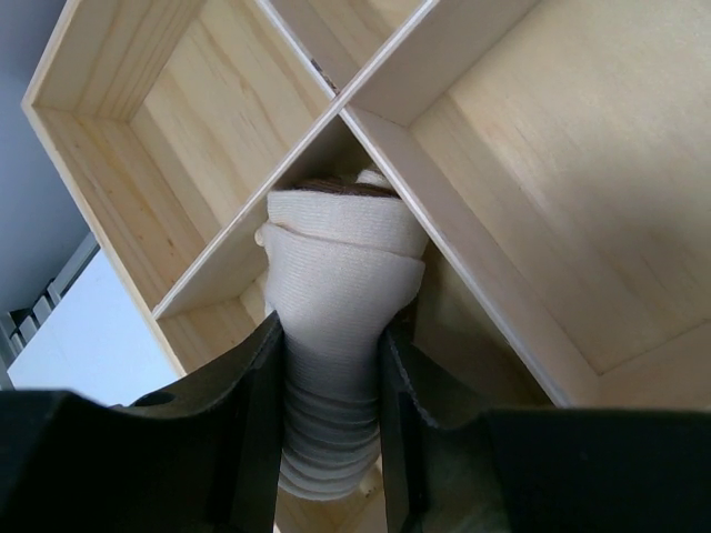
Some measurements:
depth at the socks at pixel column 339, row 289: 115 mm
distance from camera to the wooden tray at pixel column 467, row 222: 134 mm
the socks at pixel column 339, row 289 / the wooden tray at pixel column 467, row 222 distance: 48 mm
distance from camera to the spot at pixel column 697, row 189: 119 mm
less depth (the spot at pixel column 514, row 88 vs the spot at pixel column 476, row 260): the spot at pixel column 476, row 260
